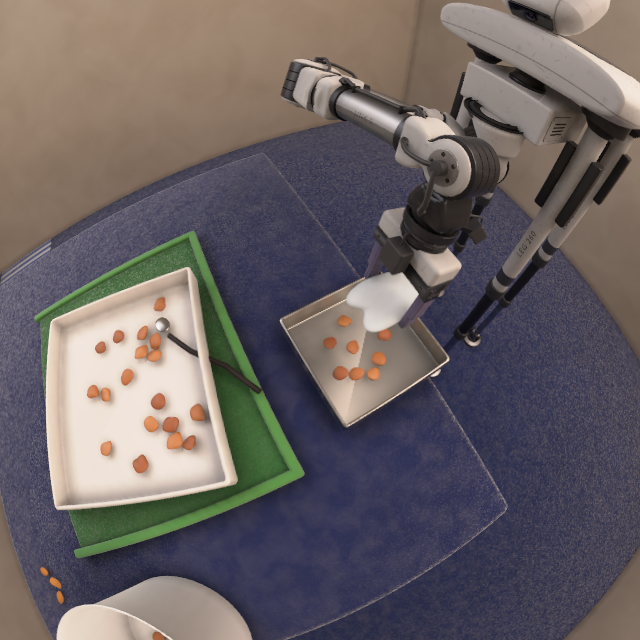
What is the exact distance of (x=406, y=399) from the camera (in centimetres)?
58.5

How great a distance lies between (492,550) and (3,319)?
80.14 inches

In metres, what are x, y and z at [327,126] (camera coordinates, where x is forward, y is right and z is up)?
(2.343, 0.063, 1.620)

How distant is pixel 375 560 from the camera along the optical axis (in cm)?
44.4

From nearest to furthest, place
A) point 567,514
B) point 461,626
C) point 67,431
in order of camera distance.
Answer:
point 67,431, point 461,626, point 567,514

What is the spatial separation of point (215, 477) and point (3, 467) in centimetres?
63.8

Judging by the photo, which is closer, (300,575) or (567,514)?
(300,575)

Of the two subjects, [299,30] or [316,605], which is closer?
[316,605]

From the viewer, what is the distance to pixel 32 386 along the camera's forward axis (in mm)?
571

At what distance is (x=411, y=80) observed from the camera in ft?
7.211

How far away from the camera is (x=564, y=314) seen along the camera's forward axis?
152.4 cm

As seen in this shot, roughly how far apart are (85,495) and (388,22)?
307.7cm

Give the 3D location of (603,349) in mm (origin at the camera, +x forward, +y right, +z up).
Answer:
(1414, 1740, -181)

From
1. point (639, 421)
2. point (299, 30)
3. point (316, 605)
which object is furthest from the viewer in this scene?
point (299, 30)

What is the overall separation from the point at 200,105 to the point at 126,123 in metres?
0.518

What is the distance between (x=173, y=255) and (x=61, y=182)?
1835mm

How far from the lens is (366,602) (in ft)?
1.329

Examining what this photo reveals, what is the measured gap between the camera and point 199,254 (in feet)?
2.333

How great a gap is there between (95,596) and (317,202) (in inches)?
80.28

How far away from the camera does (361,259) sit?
5.468ft

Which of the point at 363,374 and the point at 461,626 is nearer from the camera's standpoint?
the point at 363,374

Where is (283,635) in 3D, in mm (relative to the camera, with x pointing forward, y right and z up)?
(370, -65, -563)

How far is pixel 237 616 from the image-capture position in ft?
1.215
